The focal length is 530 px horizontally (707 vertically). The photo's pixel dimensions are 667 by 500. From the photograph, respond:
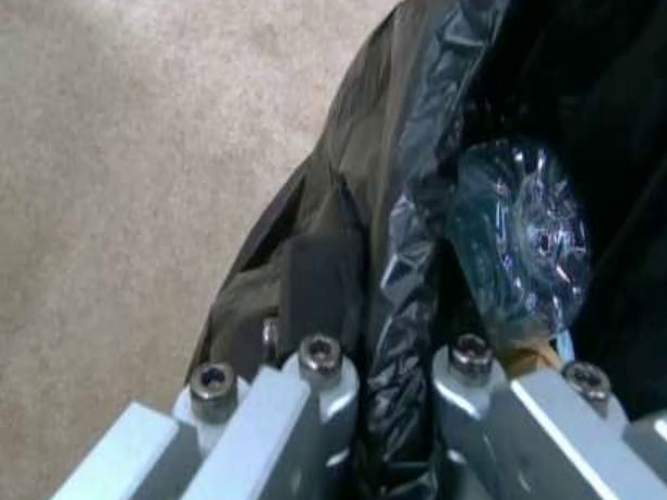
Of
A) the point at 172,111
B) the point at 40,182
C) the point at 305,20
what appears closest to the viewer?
the point at 40,182

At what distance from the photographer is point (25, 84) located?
675mm

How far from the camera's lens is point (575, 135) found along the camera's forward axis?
0.20 m

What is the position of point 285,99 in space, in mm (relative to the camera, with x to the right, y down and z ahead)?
(-78, -181, 844)

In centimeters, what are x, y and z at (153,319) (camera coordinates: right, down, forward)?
(-20.0, 5.8, 58.3)

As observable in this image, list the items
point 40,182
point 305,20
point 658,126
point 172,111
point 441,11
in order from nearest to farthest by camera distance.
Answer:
1. point 441,11
2. point 658,126
3. point 40,182
4. point 172,111
5. point 305,20

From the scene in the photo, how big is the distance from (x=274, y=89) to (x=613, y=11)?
2.357ft

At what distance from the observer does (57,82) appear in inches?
27.30

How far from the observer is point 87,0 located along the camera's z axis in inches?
31.21

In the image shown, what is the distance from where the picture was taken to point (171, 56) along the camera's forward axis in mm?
800

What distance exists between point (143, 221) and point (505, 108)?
0.54 metres

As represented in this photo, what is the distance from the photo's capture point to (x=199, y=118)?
0.76 metres

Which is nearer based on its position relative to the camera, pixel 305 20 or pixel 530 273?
pixel 530 273

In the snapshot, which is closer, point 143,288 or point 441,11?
point 441,11

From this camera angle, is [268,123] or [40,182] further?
[268,123]

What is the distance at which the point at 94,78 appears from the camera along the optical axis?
721mm

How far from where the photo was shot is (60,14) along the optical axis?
75.8 centimetres

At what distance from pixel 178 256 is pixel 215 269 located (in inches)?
1.80

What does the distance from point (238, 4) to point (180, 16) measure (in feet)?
0.38

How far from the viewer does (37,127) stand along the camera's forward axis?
0.65 meters

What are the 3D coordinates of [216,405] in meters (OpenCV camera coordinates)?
(-0.020, 0.020, 0.090)

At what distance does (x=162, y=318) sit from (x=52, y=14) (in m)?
0.42

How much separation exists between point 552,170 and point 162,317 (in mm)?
491
